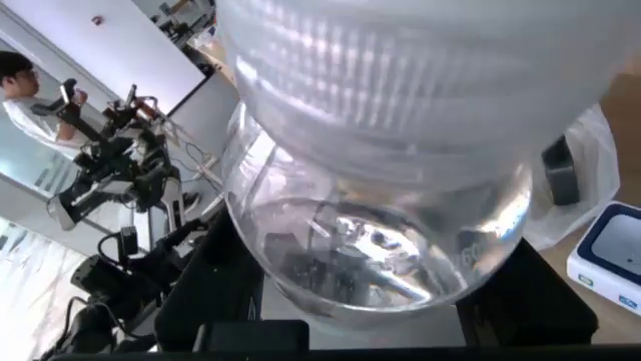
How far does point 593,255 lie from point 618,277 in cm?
3.4

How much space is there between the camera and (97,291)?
0.558 meters

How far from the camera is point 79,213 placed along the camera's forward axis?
4.375ft

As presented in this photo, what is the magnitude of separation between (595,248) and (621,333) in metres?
0.104

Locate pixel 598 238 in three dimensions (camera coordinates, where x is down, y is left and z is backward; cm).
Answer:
(7.9, -37.2, -43.1)

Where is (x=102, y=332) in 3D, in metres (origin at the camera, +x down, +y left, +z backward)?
(0.273, 0.387, -0.571)

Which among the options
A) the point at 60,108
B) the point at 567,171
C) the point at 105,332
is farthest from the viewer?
the point at 60,108

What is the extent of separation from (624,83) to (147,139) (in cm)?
196.9

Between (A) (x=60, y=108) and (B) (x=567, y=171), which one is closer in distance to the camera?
(B) (x=567, y=171)

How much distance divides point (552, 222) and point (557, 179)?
6.6 centimetres

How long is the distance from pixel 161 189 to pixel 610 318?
1.620 m

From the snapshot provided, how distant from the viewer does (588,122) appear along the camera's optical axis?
46.5 cm

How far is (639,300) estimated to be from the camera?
38.1cm

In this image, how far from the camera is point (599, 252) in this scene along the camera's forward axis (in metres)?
0.424

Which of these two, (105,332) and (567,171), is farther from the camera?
(105,332)

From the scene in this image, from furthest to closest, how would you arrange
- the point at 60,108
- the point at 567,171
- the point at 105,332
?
the point at 60,108 > the point at 105,332 > the point at 567,171

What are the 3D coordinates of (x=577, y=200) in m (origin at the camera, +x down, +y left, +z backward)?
(0.032, -0.389, -0.489)

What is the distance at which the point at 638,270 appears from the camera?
0.394 m

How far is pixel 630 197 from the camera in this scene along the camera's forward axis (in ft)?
1.610

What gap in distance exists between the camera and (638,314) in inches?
15.35

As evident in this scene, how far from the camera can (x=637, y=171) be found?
0.510 metres

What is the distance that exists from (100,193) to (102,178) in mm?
61
